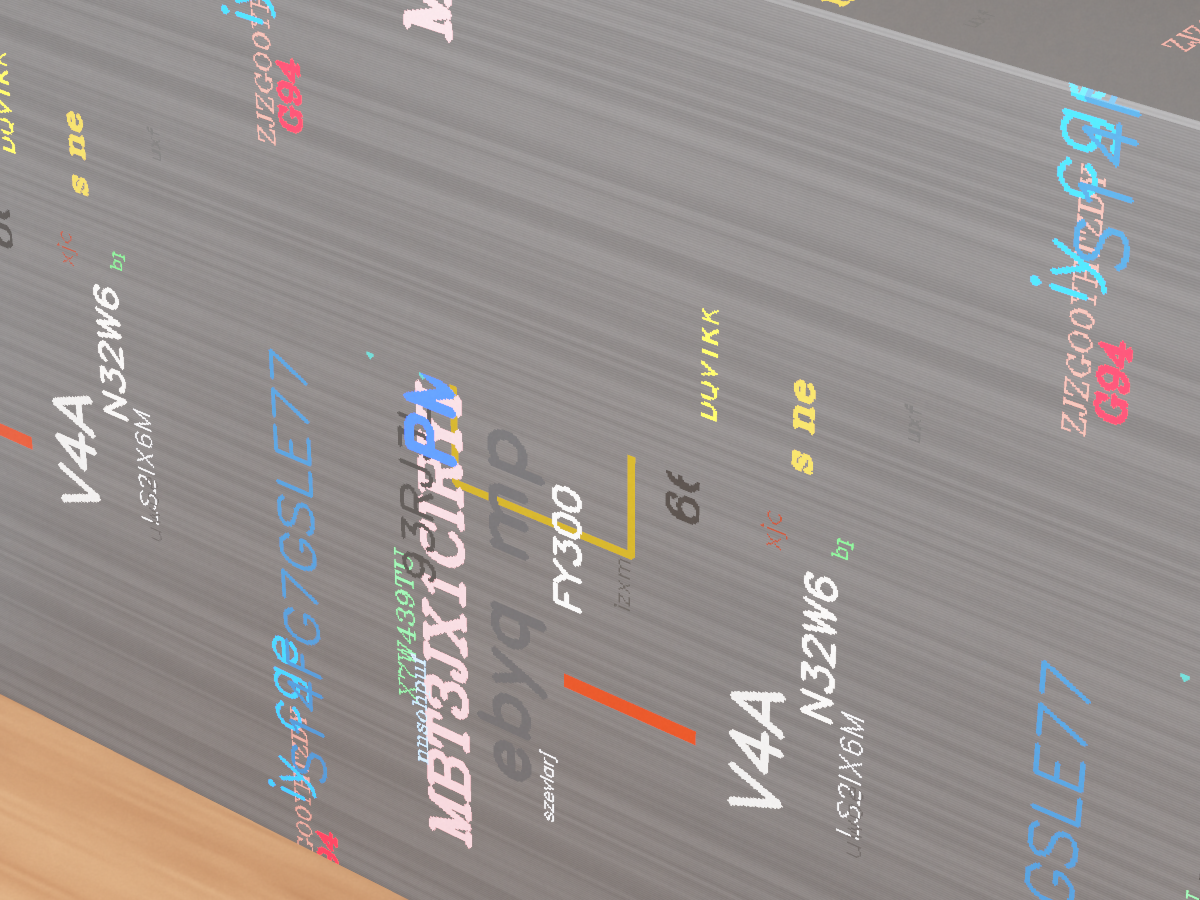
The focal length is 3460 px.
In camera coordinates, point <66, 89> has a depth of 23 inches.
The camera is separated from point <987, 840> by 20 inches.
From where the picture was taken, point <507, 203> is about 21 inches away.
